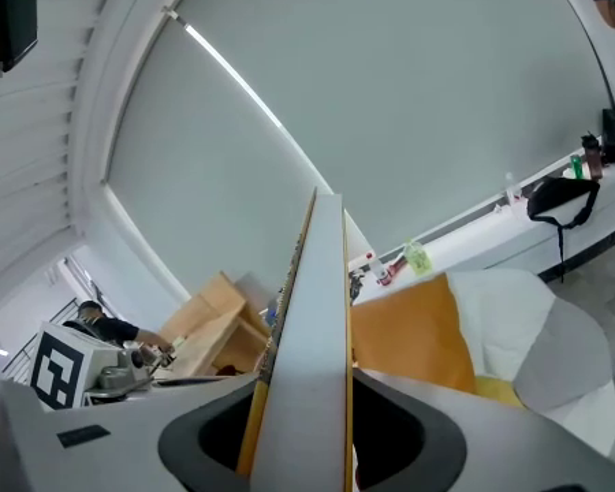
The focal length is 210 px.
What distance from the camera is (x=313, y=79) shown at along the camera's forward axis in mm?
855

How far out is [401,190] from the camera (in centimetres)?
95.5

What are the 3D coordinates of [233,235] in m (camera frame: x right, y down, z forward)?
(-0.524, -0.077, 1.434)

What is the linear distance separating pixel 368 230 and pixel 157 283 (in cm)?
202.0

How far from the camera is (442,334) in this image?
49.3 cm

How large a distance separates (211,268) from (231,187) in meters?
0.741

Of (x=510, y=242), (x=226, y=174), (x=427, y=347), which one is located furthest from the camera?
(x=226, y=174)

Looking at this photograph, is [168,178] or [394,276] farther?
[168,178]

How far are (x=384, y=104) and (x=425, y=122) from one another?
0.647 ft

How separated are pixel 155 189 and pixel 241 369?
5.339 feet

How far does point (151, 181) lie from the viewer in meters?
1.452

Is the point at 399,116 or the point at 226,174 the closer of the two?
the point at 399,116

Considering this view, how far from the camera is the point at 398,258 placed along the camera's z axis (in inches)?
40.00

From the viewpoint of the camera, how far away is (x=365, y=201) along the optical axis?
40.97 inches

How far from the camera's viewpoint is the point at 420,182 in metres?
0.906

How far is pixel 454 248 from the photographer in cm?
81.4

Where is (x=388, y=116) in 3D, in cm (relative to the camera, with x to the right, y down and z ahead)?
(35.5, -58.8, 82.8)

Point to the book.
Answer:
(312,366)
